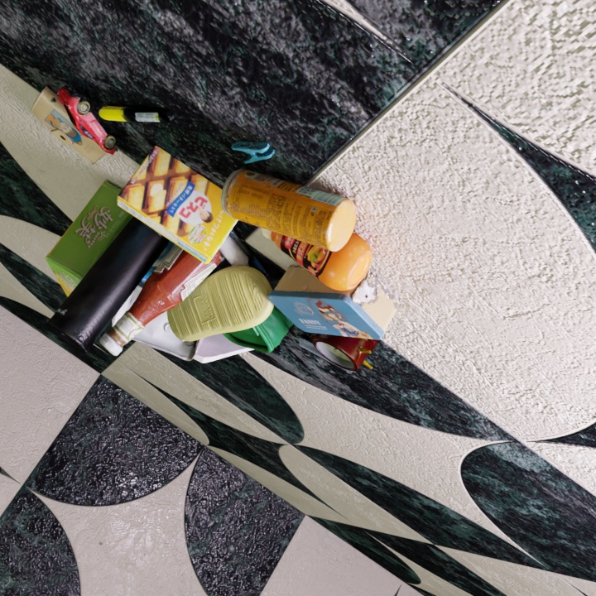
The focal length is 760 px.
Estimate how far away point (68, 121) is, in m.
1.02
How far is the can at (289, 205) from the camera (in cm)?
83.3
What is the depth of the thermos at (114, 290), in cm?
107.9
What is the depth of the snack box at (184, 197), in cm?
95.4
